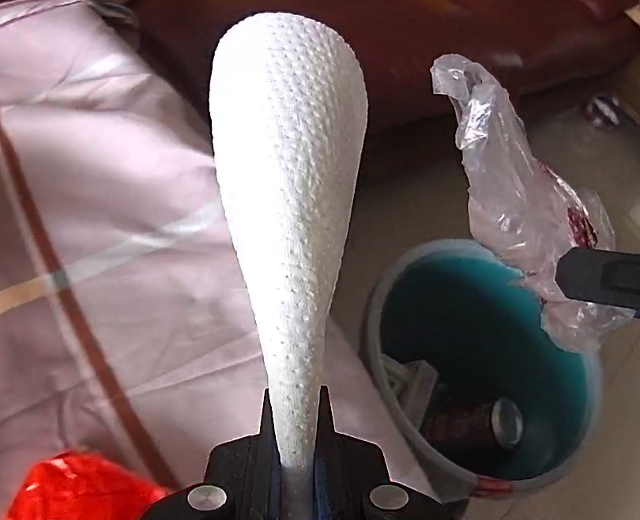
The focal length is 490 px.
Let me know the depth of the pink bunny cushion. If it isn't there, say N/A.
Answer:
N/A
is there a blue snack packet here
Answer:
Nope.
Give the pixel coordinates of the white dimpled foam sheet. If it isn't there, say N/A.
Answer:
(287, 181)
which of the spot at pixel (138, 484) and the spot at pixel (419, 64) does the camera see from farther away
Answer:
The spot at pixel (419, 64).
